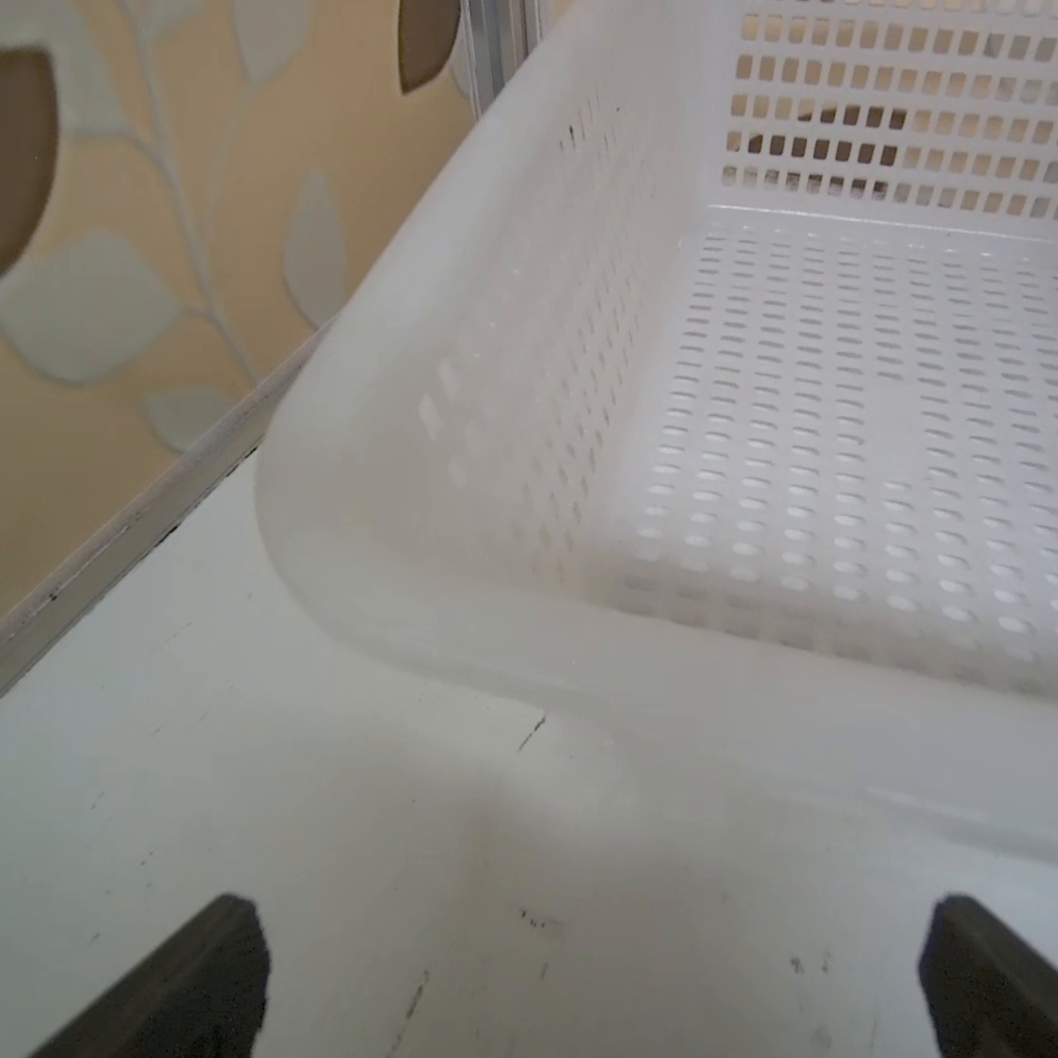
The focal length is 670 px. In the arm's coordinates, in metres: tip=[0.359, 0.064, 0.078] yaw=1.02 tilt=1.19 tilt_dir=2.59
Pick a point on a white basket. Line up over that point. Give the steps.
White basket: pixel (970, 325)
Spot straight below the gripper: (585, 1027)
Offset right in the picture ≈ 0.163 m
Offset up in the picture ≈ 0.233 m
Picture right, in the arm's axes = (cos(yaw), sin(yaw)) = (cos(1.02), sin(1.02)) = (0.523, 0.852)
Picture up, in the arm's axes = (-sin(yaw), cos(yaw)) = (-0.852, 0.523)
Move = offset right × picture right + offset up × picture up = 0.163 × (0.523, 0.852) + 0.233 × (-0.852, 0.523) = (-0.113, 0.261) m
Target = tip + move = (0.359, 0.064) + (-0.113, 0.261) = (0.246, 0.325) m
Length of the move = √((-0.113)² + 0.261²) = 0.284 m
Lined up before moving (within 0.02 m)? 0.284 ≥ 0.02, so no
